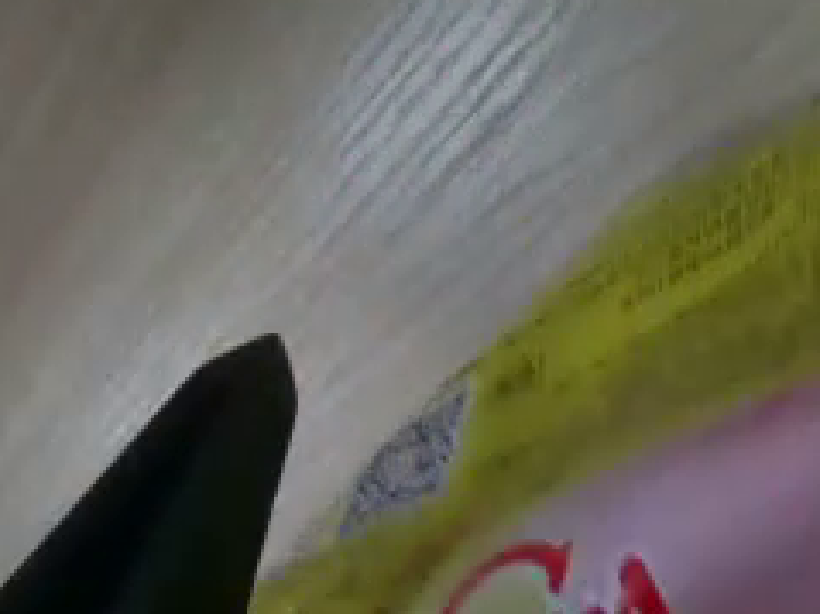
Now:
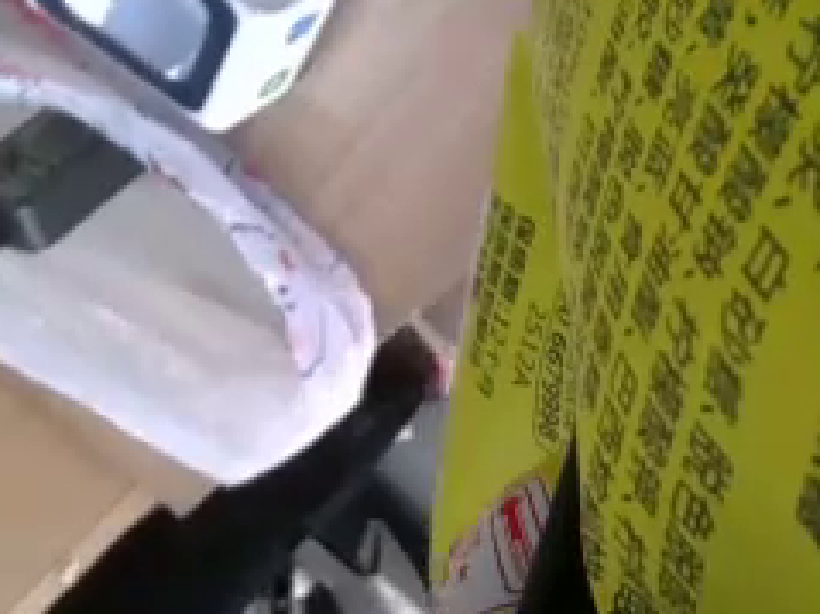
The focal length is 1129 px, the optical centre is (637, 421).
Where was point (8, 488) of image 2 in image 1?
out of view
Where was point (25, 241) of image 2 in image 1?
out of view
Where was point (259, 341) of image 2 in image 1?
out of view
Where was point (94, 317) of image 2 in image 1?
out of view
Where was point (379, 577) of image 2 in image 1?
out of view
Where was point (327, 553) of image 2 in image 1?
out of view
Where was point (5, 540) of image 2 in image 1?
out of view
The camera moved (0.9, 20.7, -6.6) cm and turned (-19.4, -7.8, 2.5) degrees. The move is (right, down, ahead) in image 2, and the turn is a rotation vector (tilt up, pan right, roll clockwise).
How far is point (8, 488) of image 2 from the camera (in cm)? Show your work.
Match in image 1: out of view, so can't triangulate
Depth by eye ≈ 100.6 cm
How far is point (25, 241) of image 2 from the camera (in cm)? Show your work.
Match in image 1: out of view, so can't triangulate
Depth by eye ≈ 61.7 cm
